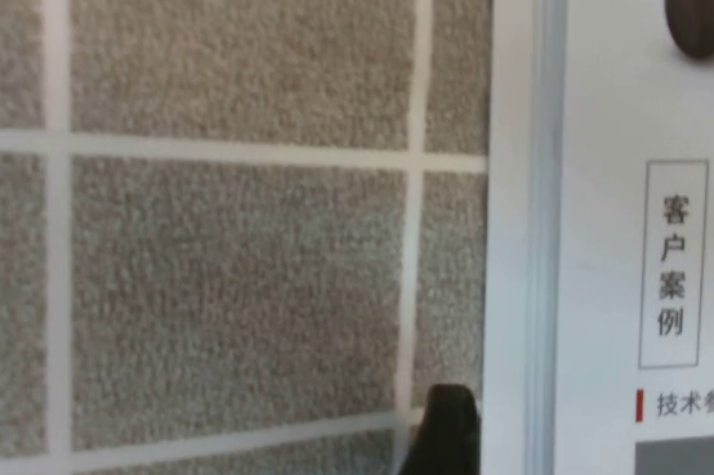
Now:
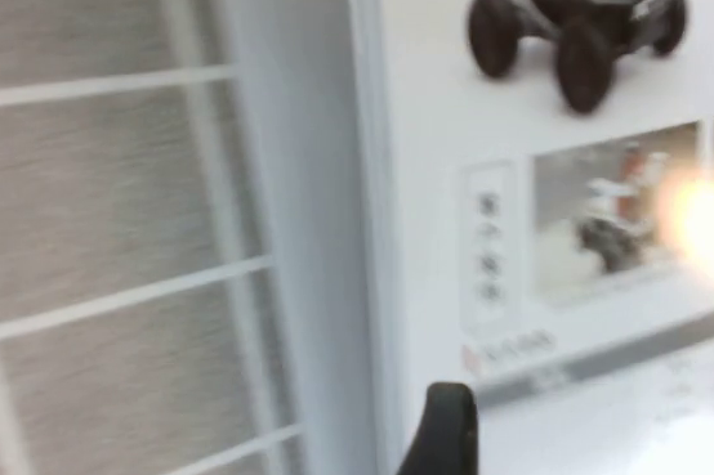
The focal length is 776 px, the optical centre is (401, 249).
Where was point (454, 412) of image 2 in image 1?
on the gripper
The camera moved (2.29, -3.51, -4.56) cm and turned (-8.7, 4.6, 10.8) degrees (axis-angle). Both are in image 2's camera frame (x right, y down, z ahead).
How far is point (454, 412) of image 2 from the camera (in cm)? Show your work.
In image 1: it moves with the camera, so can't triangulate
Depth: about 10.1 cm
